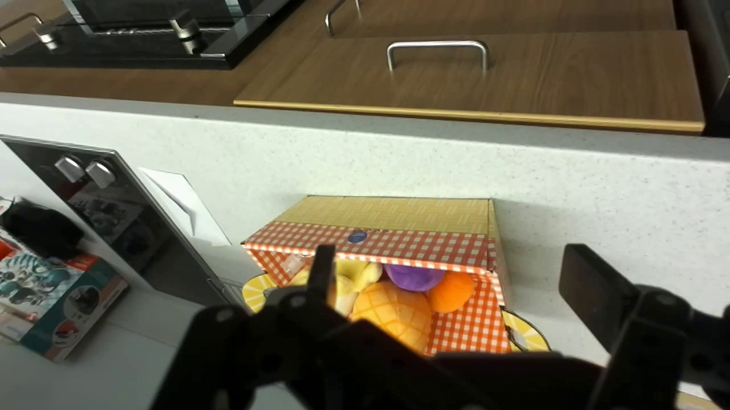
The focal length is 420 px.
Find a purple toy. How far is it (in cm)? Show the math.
Pixel: (414, 277)
Edge pixels: (387, 276), (439, 282)
Size in the image = sqrt((439 - 387)**2 + (282 - 276)**2) = 52 px
Physical size ~ 5.2 cm
Depth = focal length * physical size / size in the image = 420 * 5.2 / 52 = 42.0 cm
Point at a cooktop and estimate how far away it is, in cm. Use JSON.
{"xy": [125, 211], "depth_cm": 77.3}
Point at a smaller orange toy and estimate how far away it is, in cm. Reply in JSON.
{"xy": [451, 292], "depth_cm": 44.5}
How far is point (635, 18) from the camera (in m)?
0.481
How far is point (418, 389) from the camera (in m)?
0.076
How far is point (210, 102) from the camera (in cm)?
52.3
